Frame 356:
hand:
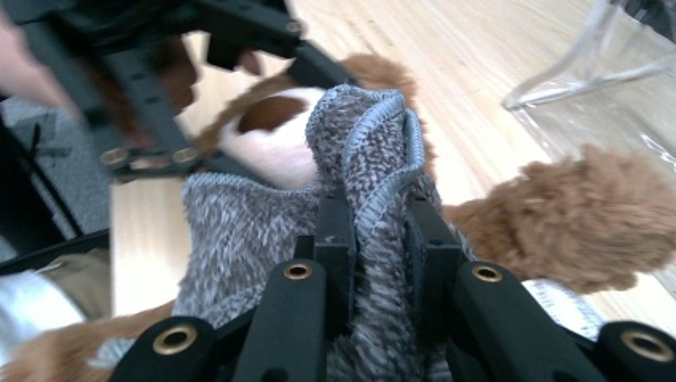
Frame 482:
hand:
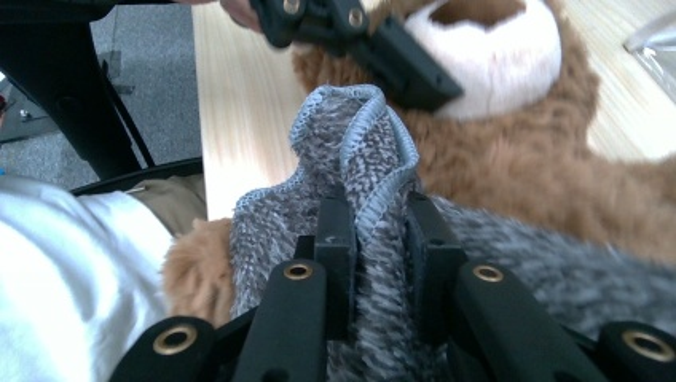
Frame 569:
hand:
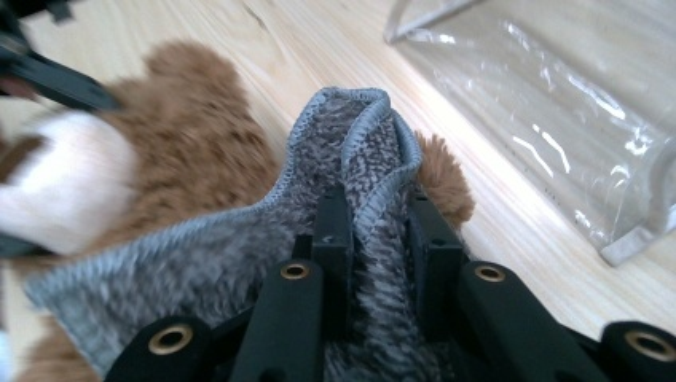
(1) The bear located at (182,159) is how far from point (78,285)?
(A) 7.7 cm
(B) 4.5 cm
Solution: A
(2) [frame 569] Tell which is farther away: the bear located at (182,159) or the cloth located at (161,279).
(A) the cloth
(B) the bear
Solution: B
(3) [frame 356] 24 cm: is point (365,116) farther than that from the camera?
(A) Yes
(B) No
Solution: B
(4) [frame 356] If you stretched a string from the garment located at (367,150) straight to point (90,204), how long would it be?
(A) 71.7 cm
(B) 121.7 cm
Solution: B
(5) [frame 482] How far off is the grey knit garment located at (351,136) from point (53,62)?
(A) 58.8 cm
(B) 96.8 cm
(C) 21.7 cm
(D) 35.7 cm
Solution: D
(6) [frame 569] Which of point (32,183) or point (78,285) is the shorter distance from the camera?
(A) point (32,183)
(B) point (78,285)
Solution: B
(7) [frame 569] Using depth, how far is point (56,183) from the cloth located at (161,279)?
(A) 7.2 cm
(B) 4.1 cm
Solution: A
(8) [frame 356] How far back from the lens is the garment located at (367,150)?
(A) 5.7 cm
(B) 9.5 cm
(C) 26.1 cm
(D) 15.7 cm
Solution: B
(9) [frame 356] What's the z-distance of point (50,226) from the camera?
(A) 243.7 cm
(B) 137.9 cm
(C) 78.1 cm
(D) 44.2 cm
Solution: D
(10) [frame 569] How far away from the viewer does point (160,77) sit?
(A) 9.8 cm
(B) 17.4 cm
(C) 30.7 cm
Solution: B
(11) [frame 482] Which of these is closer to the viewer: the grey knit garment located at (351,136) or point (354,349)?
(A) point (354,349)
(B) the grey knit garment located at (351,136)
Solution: A
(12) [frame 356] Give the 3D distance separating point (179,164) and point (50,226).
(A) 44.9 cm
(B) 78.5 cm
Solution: A
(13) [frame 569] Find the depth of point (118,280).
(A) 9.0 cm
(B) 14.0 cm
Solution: A
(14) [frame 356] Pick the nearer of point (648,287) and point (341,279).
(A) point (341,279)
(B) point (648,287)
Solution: A
